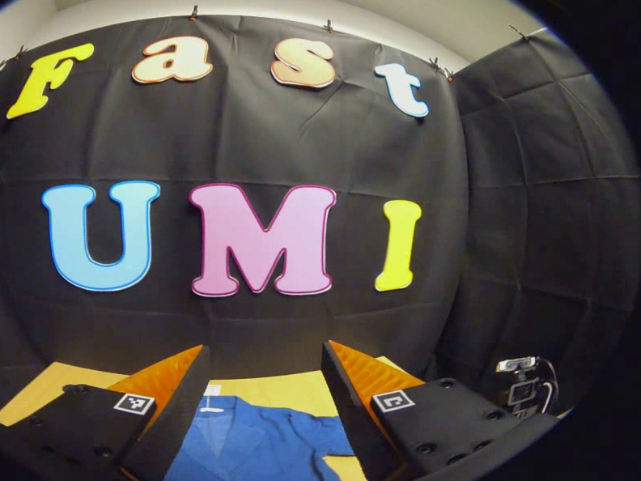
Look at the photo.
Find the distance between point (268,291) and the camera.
About 0.644 metres.
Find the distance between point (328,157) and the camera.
About 0.659 metres.
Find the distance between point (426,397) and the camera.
About 0.071 metres.
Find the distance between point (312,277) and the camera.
About 0.684 metres.
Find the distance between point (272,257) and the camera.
About 0.632 metres.
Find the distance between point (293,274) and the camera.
About 0.660 metres.
